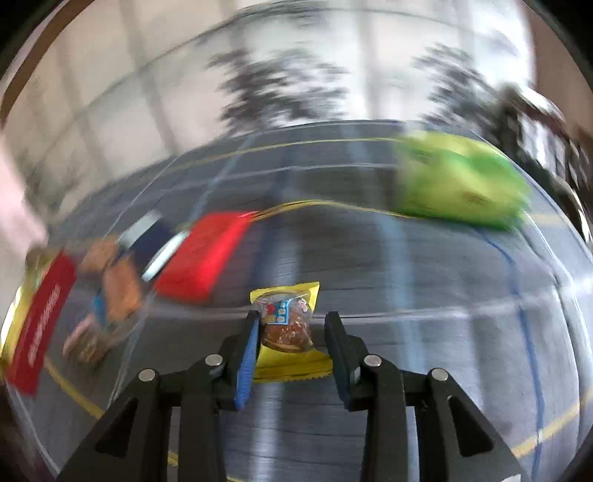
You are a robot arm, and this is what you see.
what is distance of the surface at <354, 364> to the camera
Around 2.7 in.
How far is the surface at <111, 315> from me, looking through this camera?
Around 6.5 in.
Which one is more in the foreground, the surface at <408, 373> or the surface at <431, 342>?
The surface at <408, 373>.
